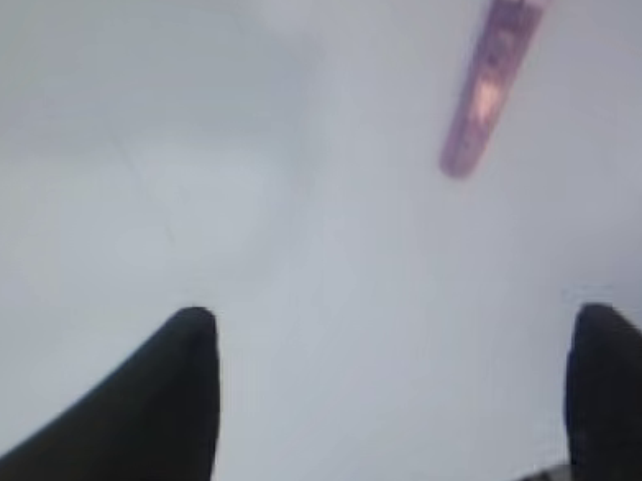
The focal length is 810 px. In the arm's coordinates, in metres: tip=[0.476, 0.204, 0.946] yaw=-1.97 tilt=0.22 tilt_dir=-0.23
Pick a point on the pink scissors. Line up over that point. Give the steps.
Pink scissors: pixel (524, 4)
Going straight down, the gripper lands at: (405, 171)
Gap right in the picture ≈ 0.042 m
Gap up in the picture ≈ 0.061 m
Picture right, in the arm's axes = (cos(yaw), sin(yaw)) = (cos(-1.97), sin(-1.97)) = (-0.389, -0.921)
Picture up, in the arm's axes = (-sin(yaw), cos(yaw)) = (0.921, -0.389)
Move = gap right × picture right + gap up × picture up = 0.042 × (-0.389, -0.921) + 0.061 × (0.921, -0.389) = (0.040, -0.062) m
Target = tip + move = (0.476, 0.204) + (0.040, -0.062) = (0.516, 0.142) m
Distance to move = √(0.040² + (-0.062)²) = 0.074 m
Lined up already (within 0.02 m)? 0.074 ≥ 0.02, so no
